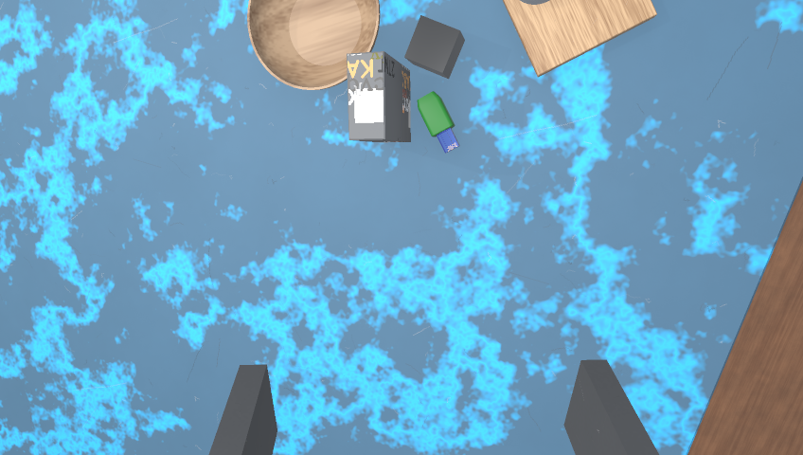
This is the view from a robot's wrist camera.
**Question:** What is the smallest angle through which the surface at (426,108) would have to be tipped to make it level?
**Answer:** 2 deg.

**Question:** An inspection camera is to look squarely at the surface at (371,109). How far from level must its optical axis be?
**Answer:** 90 deg.

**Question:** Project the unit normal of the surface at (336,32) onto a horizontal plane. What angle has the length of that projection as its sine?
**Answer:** 0 deg.

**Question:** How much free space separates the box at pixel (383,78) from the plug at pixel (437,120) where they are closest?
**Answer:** 0.7cm.

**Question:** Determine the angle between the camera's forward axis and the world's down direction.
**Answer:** 16 deg.

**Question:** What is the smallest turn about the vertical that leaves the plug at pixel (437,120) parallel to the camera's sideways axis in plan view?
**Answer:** 62 deg.

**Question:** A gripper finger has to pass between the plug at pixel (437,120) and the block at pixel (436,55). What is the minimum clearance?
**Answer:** 1.3cm.

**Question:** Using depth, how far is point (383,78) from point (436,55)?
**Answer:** 5.5cm.

